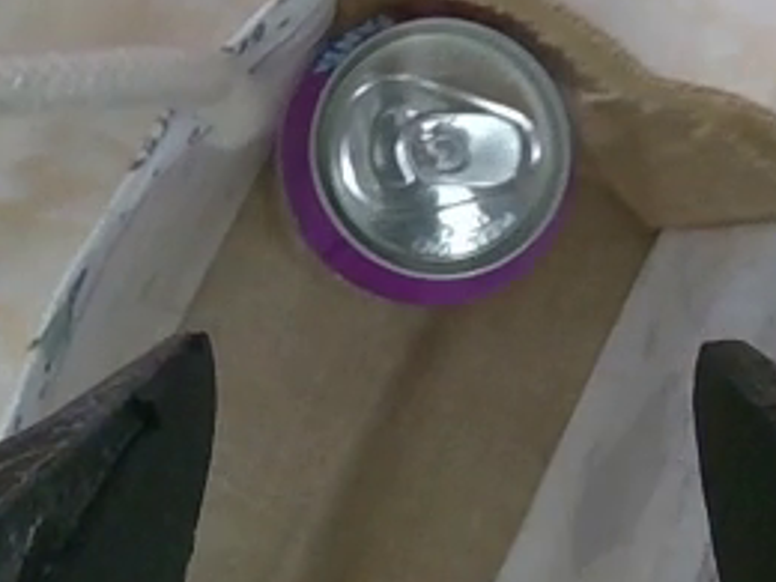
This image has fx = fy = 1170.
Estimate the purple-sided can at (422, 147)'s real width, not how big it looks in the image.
about 6.1 cm
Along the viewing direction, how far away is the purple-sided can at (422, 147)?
about 24.1 cm
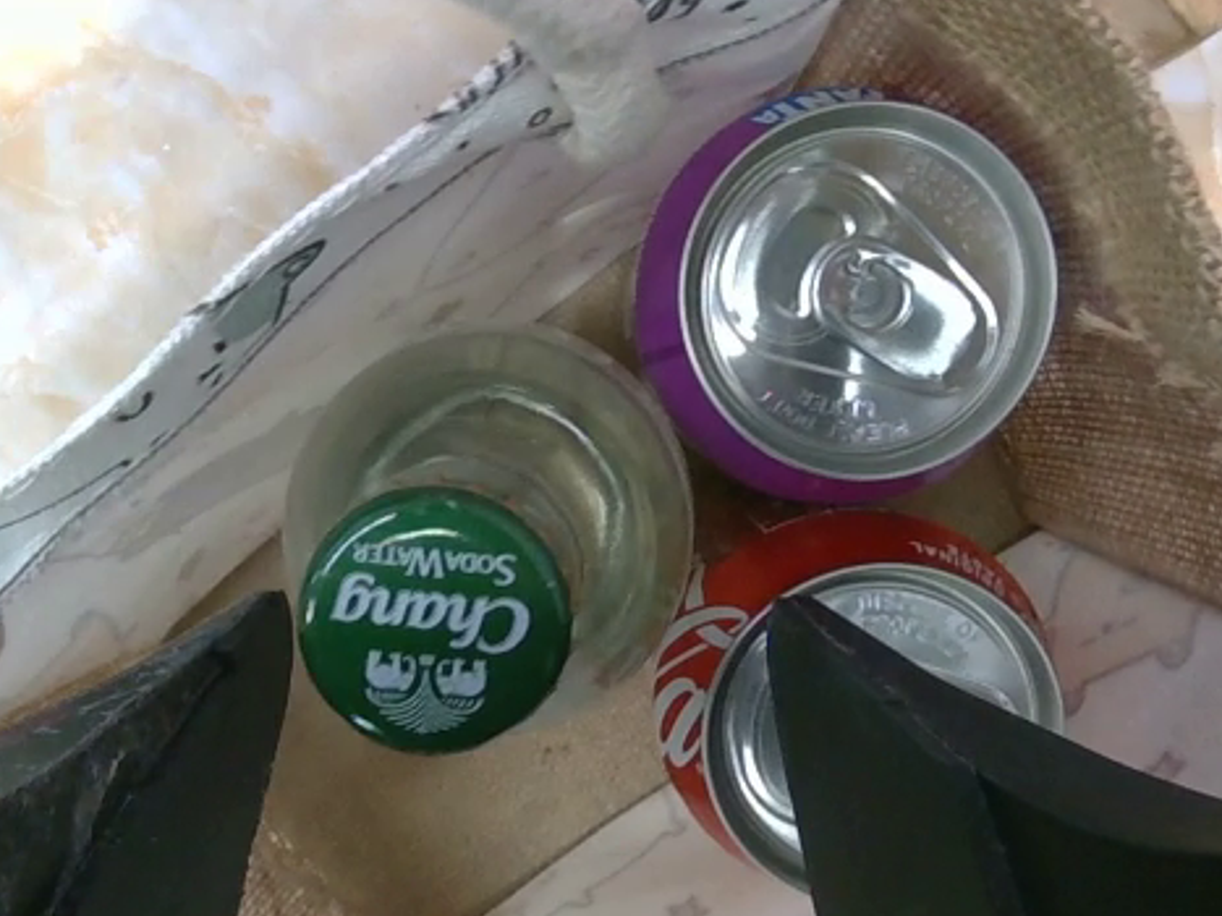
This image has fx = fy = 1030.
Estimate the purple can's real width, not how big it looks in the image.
about 6.0 cm
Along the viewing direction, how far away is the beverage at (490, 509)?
about 9.9 cm
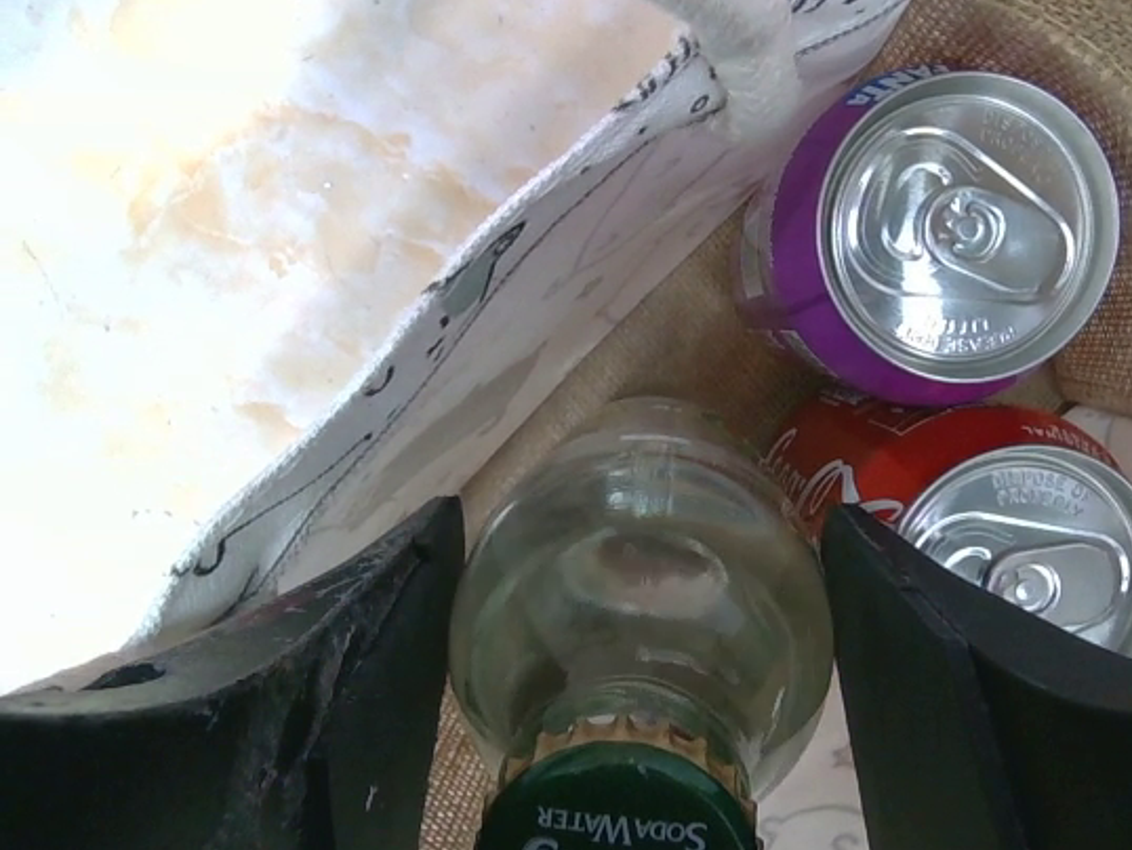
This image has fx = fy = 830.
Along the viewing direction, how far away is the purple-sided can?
about 14.4 cm
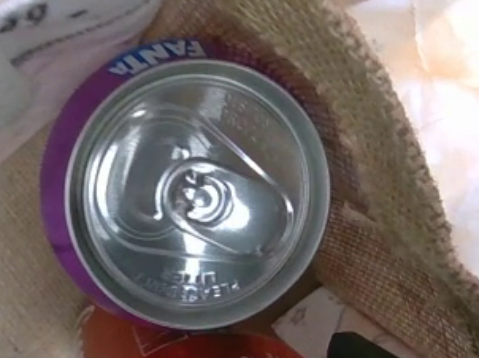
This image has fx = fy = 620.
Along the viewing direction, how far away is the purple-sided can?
about 12.3 cm
